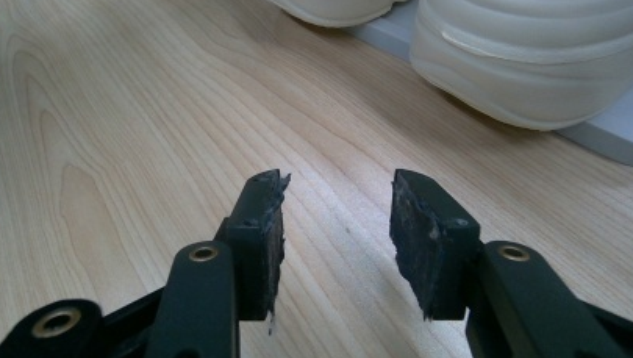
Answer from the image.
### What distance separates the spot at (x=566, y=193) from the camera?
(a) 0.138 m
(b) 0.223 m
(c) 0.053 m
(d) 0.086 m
a

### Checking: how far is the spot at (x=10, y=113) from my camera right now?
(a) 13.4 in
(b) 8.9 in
b

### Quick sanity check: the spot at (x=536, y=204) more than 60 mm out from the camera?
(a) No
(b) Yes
b

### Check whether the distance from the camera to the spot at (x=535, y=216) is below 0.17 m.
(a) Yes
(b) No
a

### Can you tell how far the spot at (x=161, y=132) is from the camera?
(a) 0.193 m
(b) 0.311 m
a

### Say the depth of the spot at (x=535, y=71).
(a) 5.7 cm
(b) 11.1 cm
b

